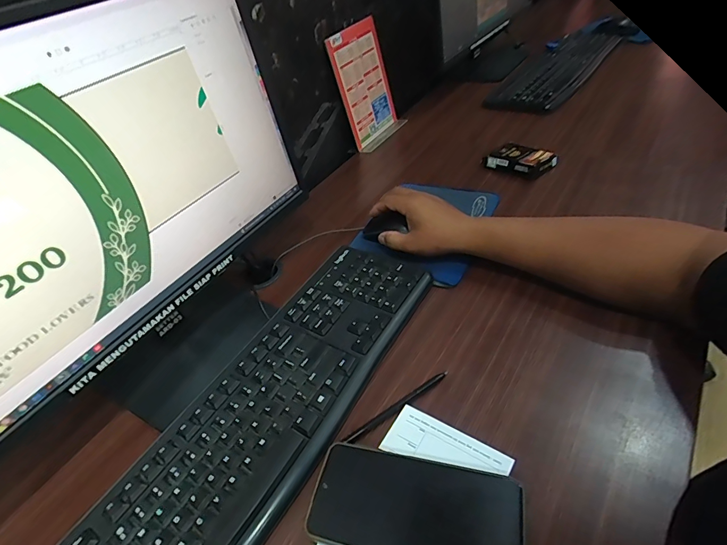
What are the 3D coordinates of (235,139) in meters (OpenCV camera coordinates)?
(-0.149, -0.155, 0.471)

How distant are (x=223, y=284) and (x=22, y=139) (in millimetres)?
272

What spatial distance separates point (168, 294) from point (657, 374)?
0.502 meters

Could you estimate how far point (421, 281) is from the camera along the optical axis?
50.6 cm

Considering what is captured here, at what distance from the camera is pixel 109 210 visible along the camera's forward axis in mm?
379

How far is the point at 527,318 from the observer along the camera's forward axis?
1.493ft

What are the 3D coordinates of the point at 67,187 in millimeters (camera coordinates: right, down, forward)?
(-255, -73, 347)

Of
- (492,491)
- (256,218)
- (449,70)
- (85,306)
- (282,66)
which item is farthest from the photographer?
(449,70)

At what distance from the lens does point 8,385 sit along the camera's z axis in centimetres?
34.5

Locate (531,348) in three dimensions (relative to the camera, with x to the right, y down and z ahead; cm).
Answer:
(17.9, 8.0, 42.8)

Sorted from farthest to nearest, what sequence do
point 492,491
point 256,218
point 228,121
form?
1. point 256,218
2. point 228,121
3. point 492,491

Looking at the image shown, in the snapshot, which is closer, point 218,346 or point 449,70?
point 218,346

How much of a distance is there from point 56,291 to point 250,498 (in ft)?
0.821

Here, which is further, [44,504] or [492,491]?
[44,504]

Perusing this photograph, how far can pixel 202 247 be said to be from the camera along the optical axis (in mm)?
469

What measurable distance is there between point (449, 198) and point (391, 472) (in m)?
0.442

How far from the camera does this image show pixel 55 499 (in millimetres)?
397

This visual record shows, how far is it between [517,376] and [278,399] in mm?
243

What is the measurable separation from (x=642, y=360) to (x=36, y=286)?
0.556 meters

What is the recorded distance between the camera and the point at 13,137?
1.016 ft

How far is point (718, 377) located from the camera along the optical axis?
1.180 feet

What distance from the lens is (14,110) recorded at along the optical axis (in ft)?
1.007
